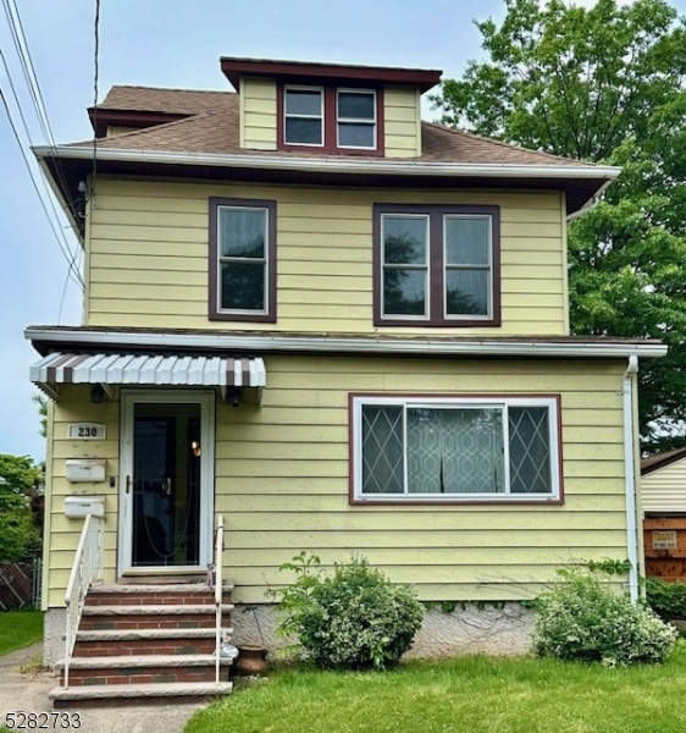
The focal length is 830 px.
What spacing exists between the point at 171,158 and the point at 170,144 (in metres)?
0.58

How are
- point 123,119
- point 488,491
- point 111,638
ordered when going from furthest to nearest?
1. point 123,119
2. point 488,491
3. point 111,638

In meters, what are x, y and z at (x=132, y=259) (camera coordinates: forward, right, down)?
(10.10, -2.57, -1.30)

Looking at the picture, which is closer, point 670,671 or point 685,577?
point 670,671

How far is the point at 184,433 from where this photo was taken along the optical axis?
957 centimetres

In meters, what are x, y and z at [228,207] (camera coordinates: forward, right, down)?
(10.34, -1.42, -1.99)

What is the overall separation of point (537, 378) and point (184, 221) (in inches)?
185

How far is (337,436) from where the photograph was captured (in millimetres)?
9570

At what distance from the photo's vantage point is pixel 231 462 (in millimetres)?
9414

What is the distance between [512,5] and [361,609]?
18.4m

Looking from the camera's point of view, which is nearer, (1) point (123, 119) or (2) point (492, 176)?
(2) point (492, 176)

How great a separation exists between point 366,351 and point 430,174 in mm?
2474

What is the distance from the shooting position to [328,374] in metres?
9.66

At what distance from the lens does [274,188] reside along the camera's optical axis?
10.4 metres

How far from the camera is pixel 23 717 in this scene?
6844 millimetres

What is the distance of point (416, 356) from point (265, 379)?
1.94 metres

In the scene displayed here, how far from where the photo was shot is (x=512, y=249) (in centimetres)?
1062

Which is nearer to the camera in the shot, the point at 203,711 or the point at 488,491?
the point at 203,711

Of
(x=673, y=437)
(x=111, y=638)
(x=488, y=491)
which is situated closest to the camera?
(x=111, y=638)

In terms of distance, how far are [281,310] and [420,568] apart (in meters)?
3.50

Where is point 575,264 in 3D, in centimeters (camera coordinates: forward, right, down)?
(1930, 542, -237)

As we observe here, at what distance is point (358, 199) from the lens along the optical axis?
1055cm

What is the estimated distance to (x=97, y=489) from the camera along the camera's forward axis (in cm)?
916
